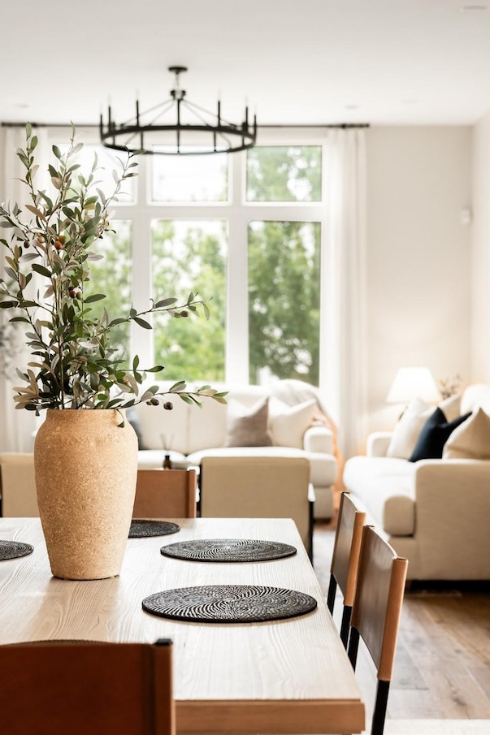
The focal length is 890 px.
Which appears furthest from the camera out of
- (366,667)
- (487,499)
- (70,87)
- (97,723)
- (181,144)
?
(181,144)

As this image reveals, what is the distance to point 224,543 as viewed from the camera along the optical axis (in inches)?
85.6

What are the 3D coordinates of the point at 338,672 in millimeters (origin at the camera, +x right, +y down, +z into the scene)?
(134, 437, 1270)

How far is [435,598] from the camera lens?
185 inches

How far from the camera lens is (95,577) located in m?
1.82

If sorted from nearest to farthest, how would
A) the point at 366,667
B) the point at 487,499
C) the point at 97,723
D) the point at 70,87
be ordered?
the point at 97,723 → the point at 366,667 → the point at 487,499 → the point at 70,87

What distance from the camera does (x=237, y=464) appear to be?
3.81 meters

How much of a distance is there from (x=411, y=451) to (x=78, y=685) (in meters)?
5.54

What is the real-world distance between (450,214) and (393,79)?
5.69ft

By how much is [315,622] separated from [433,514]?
3344 mm

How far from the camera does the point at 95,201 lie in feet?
6.02

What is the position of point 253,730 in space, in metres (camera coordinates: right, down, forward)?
(0.01, 0.47, 1.15)

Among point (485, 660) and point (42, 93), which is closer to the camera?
point (485, 660)

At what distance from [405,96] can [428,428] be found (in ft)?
8.23

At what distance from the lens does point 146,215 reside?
7.71m

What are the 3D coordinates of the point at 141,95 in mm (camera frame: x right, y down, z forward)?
(-754, -1988, 6498)

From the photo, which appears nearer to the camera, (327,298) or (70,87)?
(70,87)

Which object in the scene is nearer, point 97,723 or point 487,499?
point 97,723

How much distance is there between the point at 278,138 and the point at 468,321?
88.0 inches

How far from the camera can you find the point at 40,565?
195 centimetres

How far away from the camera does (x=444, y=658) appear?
3715 mm

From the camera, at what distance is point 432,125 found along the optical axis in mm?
7464

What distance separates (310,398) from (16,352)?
2501 millimetres
